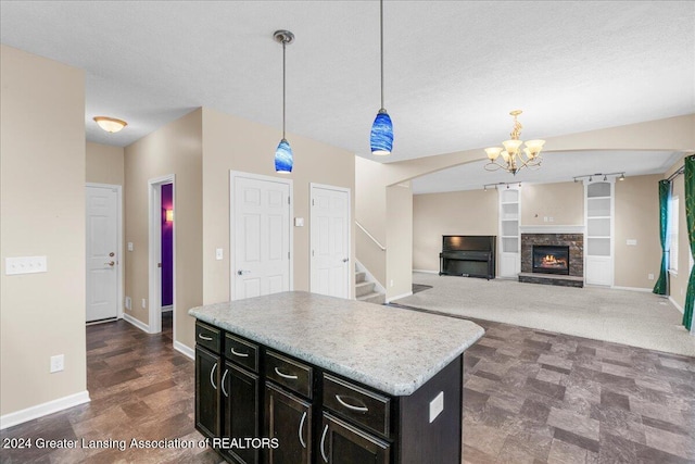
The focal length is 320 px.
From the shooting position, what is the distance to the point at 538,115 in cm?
369

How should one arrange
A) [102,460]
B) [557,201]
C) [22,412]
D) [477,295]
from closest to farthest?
[102,460], [22,412], [477,295], [557,201]

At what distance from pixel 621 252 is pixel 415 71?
26.4 ft

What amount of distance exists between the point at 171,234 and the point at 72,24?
3873 mm

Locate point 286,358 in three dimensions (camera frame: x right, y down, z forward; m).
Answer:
(-0.29, 0.60, 1.53)

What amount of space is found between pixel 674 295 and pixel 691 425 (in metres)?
5.25

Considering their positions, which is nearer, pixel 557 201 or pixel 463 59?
pixel 463 59

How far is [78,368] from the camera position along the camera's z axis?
8.67 feet

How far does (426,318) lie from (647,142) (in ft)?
13.3

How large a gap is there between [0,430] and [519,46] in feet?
15.2

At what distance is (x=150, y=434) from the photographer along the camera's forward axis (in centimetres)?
225

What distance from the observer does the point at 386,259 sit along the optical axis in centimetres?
620

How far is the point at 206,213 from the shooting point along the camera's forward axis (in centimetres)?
340

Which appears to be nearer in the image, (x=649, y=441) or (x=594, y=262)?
(x=649, y=441)

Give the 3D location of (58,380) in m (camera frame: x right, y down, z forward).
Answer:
(-2.31, 1.19, 2.55)

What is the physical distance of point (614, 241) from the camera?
7.80 m

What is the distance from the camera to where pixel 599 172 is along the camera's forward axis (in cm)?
740

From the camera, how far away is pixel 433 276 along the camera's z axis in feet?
32.7

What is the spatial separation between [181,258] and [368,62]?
2890 millimetres

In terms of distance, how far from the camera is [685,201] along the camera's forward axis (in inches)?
176

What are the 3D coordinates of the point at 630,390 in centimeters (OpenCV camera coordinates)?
(252, 141, 285)

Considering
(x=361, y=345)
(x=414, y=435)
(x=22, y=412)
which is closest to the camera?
(x=414, y=435)

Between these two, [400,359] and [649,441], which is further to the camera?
[649,441]
